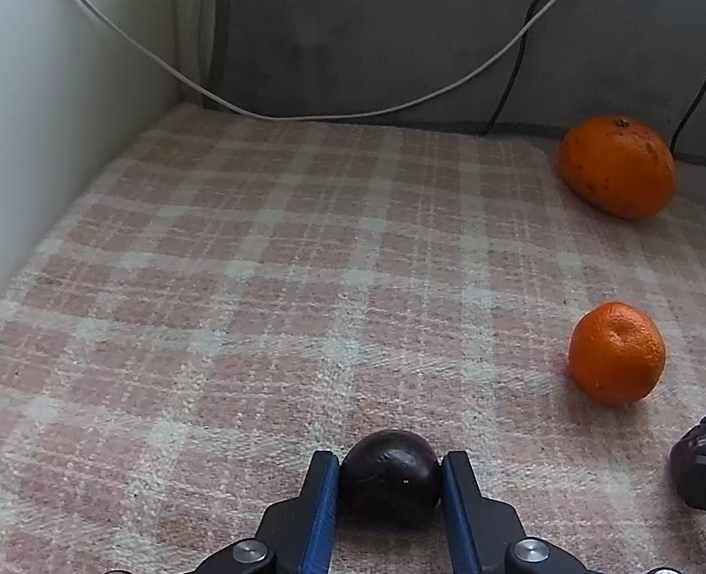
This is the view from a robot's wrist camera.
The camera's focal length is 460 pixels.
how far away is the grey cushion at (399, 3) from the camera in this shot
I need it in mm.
about 266 mm

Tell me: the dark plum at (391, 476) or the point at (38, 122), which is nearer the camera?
the dark plum at (391, 476)

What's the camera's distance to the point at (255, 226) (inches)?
about 8.2 in

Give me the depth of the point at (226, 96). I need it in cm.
about 32.3 cm

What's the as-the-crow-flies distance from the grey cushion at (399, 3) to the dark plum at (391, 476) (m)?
about 0.290 m

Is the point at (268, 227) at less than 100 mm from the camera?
no

